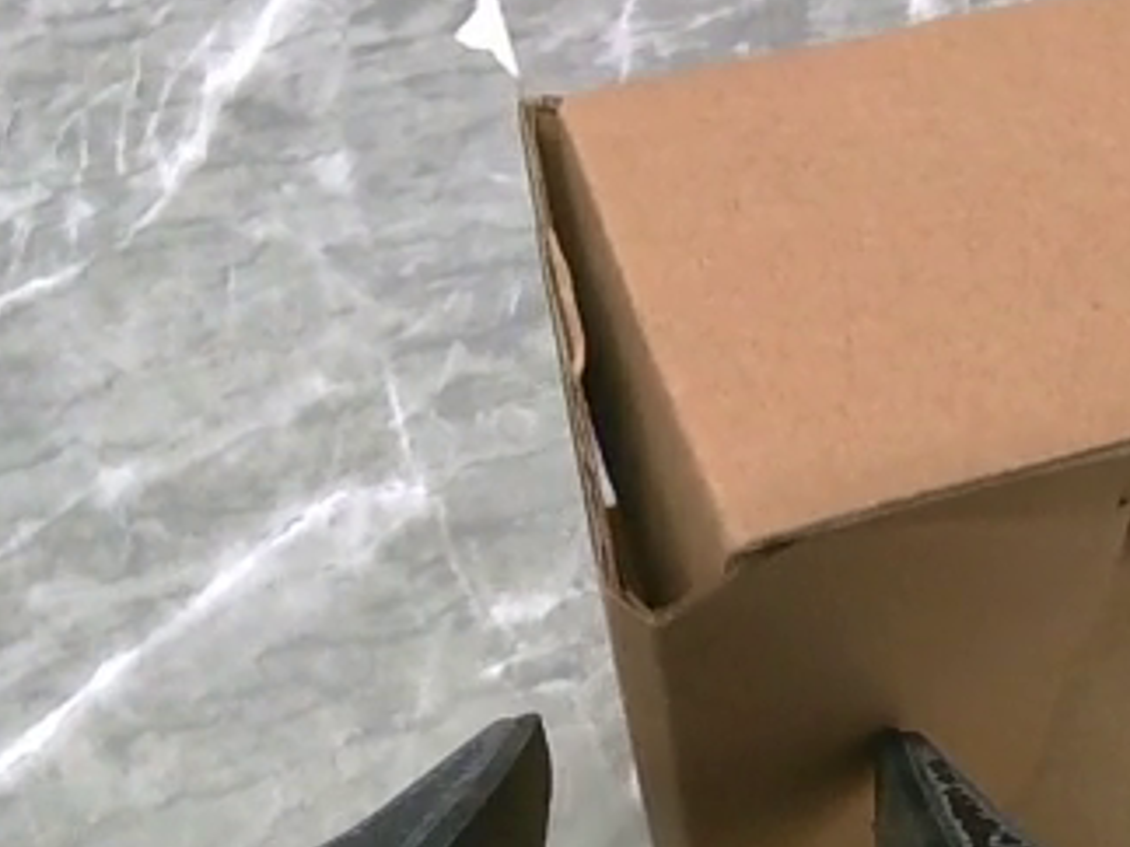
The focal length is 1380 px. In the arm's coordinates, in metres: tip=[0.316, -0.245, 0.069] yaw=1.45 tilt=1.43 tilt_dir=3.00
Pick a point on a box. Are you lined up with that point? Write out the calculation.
Box: pixel (949, 369)
Where the gripper would land if lowered straight down: (707, 759)
Error right in the picture: about 0.014 m
Error up in the picture: about 0.011 m
Picture right, in the arm's axes = (cos(yaw), sin(yaw)) = (cos(1.45), sin(1.45)) = (0.121, 0.993)
Picture up, in the arm's axes = (-sin(yaw), cos(yaw)) = (-0.993, 0.121)
Move = error right * picture right + error up * picture up = 0.014 * (0.121, 0.993) + 0.011 * (-0.993, 0.121) = (-0.009, 0.015) m
Goal = tip + move = (0.316, -0.245) + (-0.009, 0.015) = (0.307, -0.230) m
Length of the move = sqrt((-0.009)^2 + 0.015^2) = 0.017 m
Lined up (within 0.02 m)? 0.017 < 0.02, so yes
